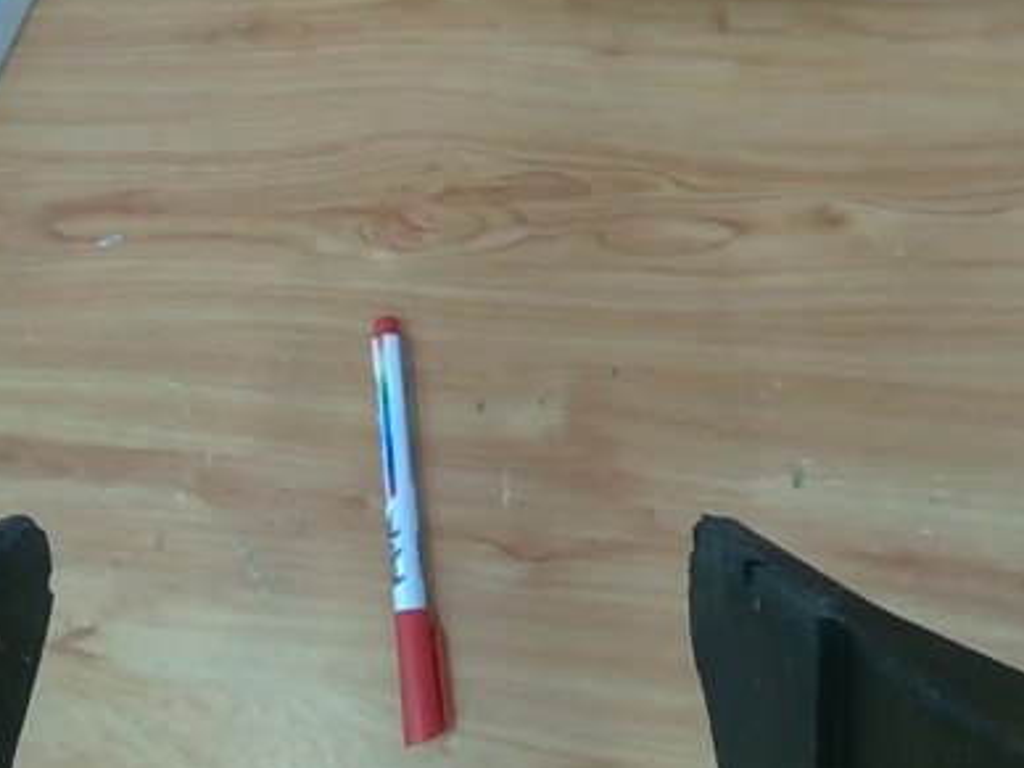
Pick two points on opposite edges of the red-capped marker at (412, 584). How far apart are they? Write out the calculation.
True span ≈ 14.0 cm
Opposite edges: (383, 317), (430, 739)
Apparent span = √((430 - 383)² + (739 - 317)²) = 425 px
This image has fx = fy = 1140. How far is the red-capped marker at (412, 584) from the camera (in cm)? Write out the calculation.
Distance from the camera = focal length · true span / apparent span = 1140 · 14.0 / 425 = 37.6 cm
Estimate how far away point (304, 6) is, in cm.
43.9
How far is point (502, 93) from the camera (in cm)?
41.0
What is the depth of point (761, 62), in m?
0.39
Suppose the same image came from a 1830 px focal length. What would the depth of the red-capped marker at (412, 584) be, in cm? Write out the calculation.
Distance from the camera = focal length · true span / apparent span = 1830 · 14.0 / 425 = 60.3 cm
